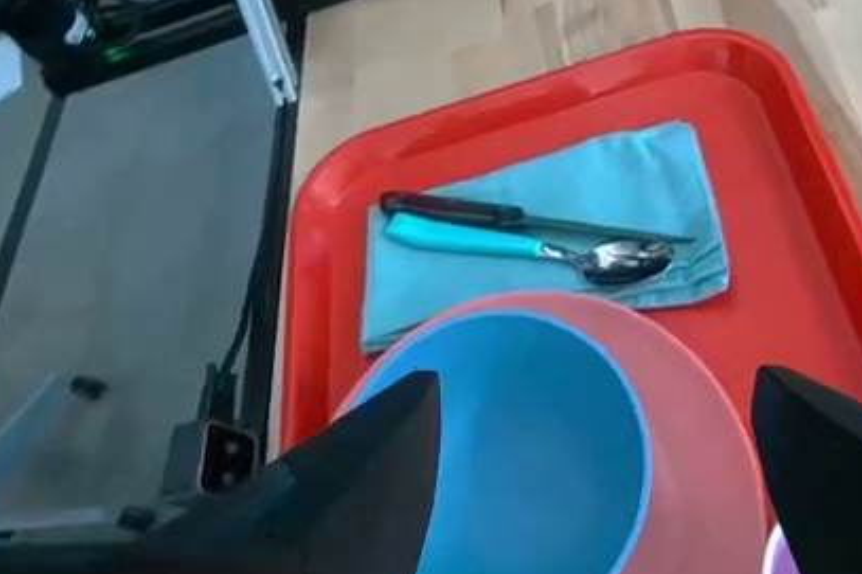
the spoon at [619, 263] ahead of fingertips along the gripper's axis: 0.292 m
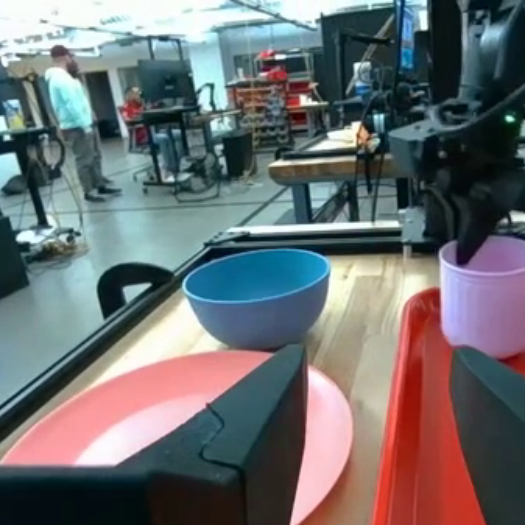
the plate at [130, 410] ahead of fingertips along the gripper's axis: 0.274 m
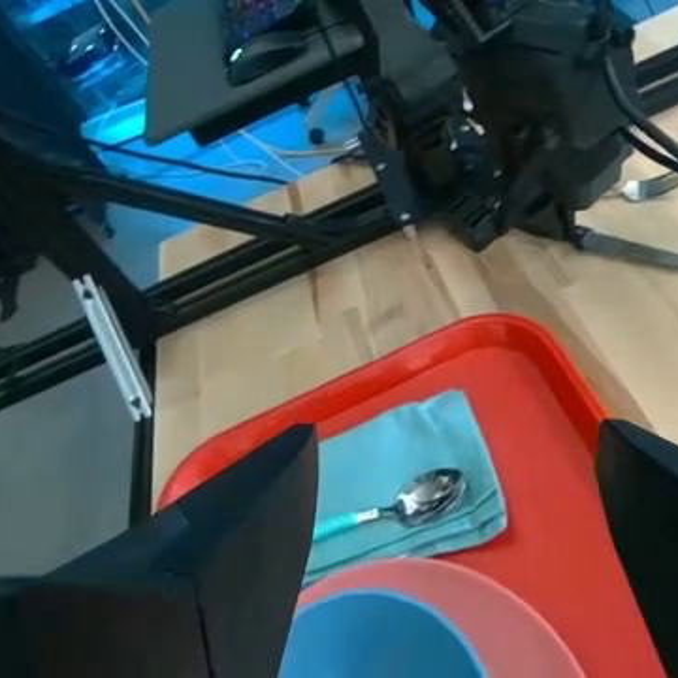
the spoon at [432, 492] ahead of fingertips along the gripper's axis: 0.278 m
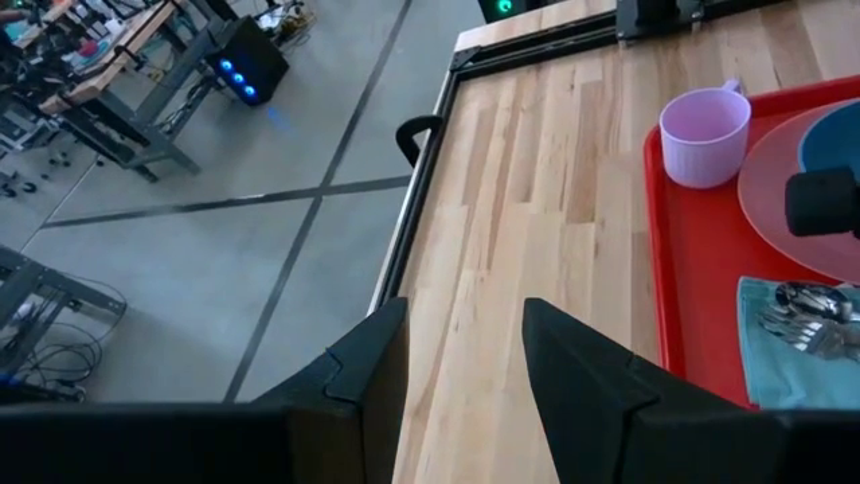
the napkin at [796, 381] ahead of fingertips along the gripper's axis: 0.221 m
